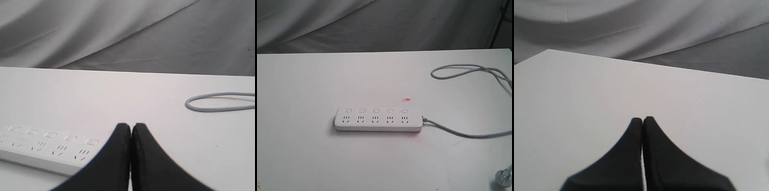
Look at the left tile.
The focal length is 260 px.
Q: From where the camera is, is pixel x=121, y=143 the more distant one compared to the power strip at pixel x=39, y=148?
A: no
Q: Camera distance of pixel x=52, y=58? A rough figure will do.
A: approximately 131 centimetres
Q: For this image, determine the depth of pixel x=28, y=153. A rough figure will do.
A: approximately 41 centimetres
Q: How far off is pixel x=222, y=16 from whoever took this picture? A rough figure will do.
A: approximately 110 centimetres
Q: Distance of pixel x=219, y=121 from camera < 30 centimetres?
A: no
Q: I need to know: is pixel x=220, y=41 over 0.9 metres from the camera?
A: yes
